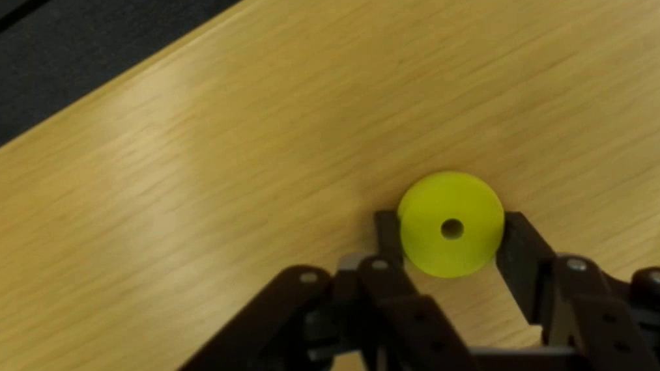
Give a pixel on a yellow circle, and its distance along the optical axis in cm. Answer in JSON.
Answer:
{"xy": [452, 224], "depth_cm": 16.0}

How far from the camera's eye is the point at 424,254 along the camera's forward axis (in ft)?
0.519

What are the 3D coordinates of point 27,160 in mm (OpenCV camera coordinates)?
(-102, -9, 169)

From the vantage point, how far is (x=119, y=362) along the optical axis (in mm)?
190

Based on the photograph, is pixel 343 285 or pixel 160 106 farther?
pixel 160 106

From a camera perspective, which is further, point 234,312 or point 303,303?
point 234,312

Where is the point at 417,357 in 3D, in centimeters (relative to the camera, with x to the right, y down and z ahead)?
(1.6, 3.1, 8.5)

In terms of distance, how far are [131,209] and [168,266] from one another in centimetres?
2.4

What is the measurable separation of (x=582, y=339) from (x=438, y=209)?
7.1 cm

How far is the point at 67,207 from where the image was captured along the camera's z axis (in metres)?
0.173

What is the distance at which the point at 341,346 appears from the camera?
0.120 meters

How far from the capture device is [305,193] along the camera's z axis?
17.0cm

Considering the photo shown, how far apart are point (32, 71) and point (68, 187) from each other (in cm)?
103.0

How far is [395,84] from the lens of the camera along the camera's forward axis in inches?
6.25

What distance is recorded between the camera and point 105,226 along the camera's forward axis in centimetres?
17.5

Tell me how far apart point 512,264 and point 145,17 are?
40.00 inches

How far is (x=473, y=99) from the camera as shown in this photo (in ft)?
0.522
